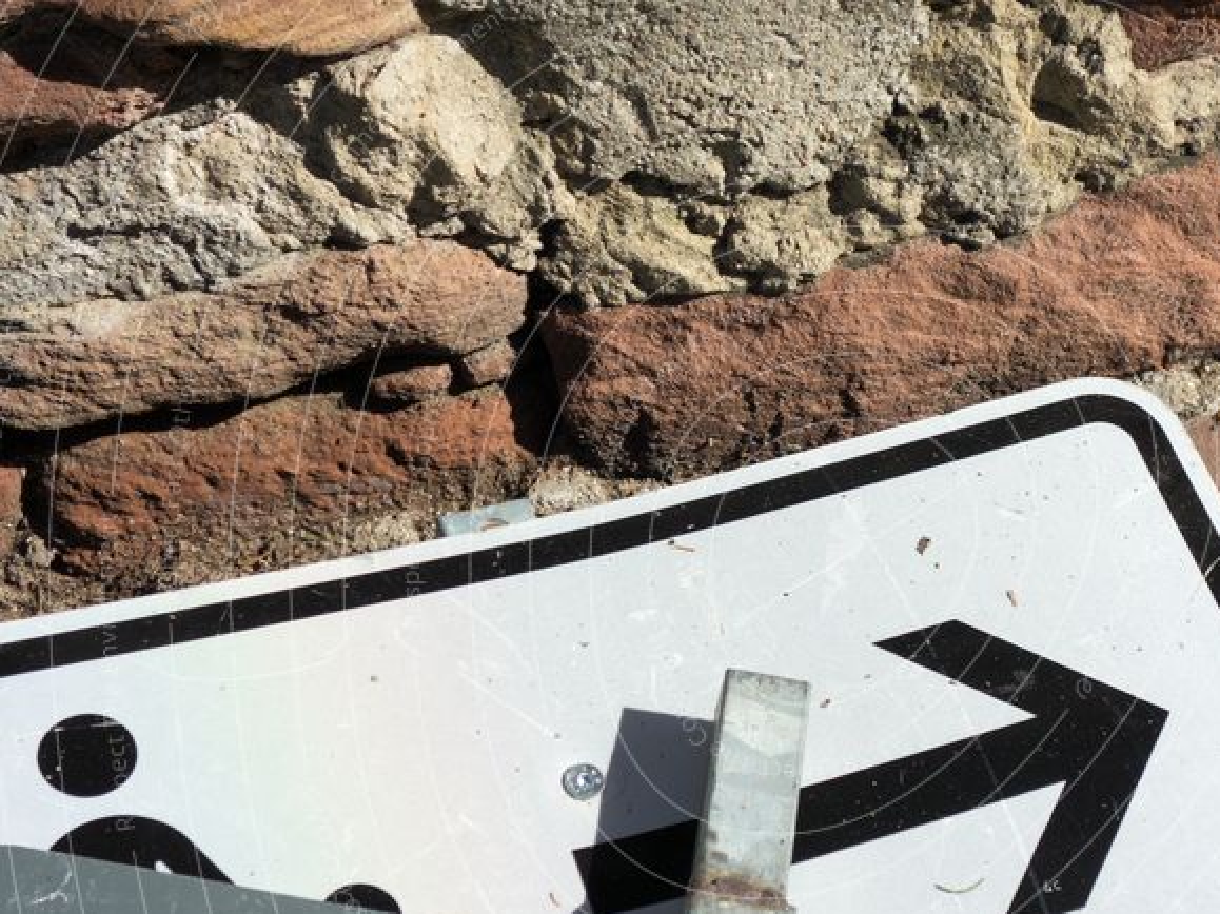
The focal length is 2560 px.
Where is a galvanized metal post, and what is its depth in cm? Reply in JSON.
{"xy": [738, 910], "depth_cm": 102.2}
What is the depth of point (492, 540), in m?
1.098
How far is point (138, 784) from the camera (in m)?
1.048
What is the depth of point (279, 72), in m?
1.087
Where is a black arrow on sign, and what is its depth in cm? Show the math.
Location: (949, 782)
Endpoints: (582, 879), (1164, 723)
Span in the image = √((1164 − 582)² + (879 − 723)²) = 603 px
Real span ≈ 25.7 cm
Depth = focal length × real span ÷ span in the image = 2560 × 25.7 ÷ 603 = 109.1 cm
